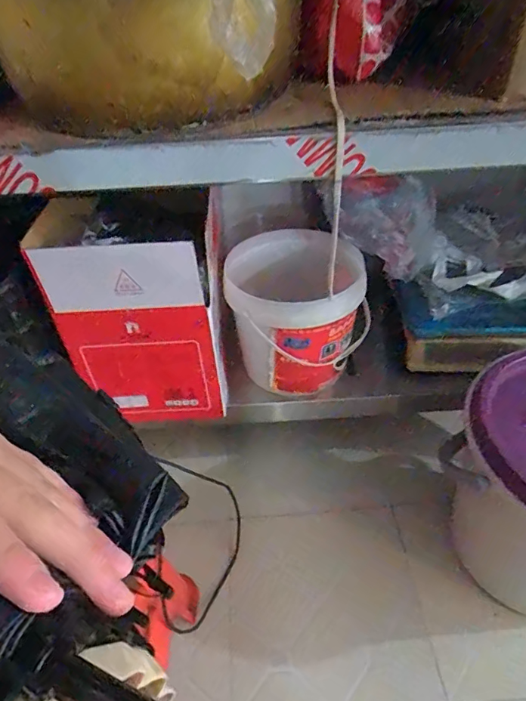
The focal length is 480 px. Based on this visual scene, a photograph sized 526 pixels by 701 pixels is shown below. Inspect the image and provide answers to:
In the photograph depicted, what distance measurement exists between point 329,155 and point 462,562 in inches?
26.32

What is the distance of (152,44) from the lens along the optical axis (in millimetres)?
466

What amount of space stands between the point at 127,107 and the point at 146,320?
263 mm

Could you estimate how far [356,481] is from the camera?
86.0cm

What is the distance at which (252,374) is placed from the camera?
2.908 ft

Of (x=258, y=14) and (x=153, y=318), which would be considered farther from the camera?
(x=153, y=318)

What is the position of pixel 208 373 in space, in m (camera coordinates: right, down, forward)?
(-0.085, 0.036, 0.742)

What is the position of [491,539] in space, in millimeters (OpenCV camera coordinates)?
(372, 308, 778)

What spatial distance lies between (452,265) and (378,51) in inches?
16.58

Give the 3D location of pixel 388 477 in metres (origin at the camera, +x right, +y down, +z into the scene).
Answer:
(0.223, 0.224, 0.847)

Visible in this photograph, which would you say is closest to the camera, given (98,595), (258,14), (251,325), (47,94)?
(98,595)

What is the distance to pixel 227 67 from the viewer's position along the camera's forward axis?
51.3cm

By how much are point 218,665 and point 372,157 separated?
748 millimetres

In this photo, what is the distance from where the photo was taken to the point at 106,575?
0.595 feet

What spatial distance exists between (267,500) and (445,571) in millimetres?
320

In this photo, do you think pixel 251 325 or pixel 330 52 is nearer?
pixel 330 52

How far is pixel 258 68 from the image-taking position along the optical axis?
0.45 m

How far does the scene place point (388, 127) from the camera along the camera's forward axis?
0.53 metres

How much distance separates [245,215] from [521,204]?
57.3 cm

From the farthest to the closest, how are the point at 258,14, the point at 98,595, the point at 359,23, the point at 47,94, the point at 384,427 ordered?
the point at 384,427 → the point at 359,23 → the point at 47,94 → the point at 258,14 → the point at 98,595

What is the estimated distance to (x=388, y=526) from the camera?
84.0 cm

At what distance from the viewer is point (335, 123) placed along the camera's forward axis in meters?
0.55

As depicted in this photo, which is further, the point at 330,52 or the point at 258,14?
the point at 330,52
